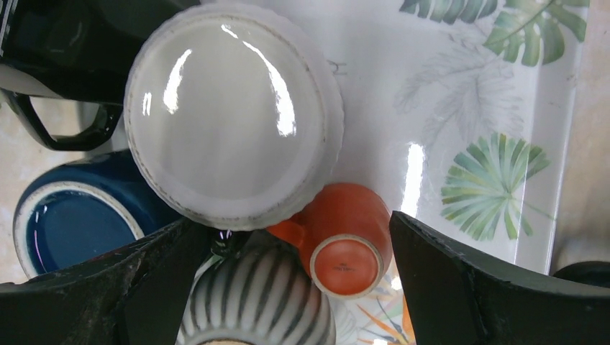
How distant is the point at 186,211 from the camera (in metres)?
0.119

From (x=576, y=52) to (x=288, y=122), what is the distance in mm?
174

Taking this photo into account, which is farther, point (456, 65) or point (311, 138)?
point (456, 65)

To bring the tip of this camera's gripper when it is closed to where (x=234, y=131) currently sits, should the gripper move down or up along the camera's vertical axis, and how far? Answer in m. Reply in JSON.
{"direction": "up", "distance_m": 0.036}

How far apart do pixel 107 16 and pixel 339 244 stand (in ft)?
0.466

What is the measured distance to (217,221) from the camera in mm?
119

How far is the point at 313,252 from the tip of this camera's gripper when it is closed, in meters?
0.026

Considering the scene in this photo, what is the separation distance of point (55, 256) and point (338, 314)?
7.04 inches

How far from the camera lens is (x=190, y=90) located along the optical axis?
110 mm

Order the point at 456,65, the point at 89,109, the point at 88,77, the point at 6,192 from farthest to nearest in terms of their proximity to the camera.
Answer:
the point at 6,192, the point at 89,109, the point at 456,65, the point at 88,77

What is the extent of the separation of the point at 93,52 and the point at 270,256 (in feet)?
0.448

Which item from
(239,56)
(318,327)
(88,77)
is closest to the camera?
(239,56)

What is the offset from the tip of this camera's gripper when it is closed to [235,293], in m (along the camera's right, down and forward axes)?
(-0.032, 0.041, 0.012)

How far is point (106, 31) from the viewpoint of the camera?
123mm

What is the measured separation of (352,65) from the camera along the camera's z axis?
0.194 metres

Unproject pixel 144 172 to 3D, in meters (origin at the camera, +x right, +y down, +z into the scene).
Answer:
(-0.062, -0.001, 0.119)

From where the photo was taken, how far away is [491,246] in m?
0.209

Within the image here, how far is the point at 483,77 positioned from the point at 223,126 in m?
0.164

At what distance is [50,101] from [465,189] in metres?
0.302

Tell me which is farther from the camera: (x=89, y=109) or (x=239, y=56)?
(x=89, y=109)

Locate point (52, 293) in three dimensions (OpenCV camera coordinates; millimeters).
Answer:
(-48, 22, 58)

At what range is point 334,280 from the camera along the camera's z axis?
0.165 meters

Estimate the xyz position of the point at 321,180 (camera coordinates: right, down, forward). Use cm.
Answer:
(0.6, 0.2, 11.5)

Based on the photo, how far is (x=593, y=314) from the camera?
0.047 meters

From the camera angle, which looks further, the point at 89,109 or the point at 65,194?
the point at 89,109

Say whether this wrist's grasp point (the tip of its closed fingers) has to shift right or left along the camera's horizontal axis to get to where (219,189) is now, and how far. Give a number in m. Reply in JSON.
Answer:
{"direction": "left", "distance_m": 0.028}

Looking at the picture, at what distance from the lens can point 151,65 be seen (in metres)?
0.110
